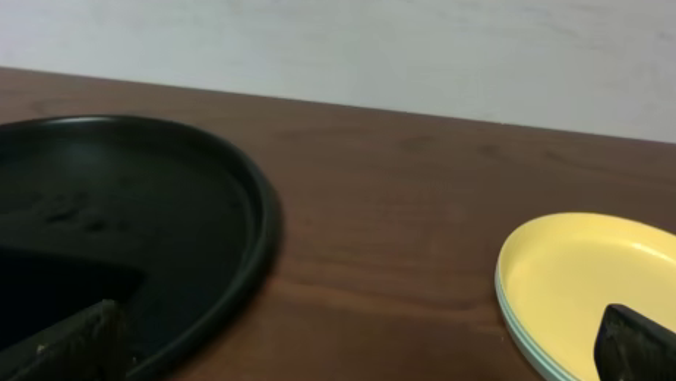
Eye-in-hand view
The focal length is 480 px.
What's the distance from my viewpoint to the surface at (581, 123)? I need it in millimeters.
572 mm.

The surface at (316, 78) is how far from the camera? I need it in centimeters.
59.1 cm.

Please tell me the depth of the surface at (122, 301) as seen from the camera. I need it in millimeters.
321 mm.

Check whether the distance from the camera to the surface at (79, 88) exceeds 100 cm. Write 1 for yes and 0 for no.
0

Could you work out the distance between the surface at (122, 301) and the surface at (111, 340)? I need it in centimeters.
25.2 cm.

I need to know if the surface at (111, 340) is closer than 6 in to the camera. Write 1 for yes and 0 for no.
1

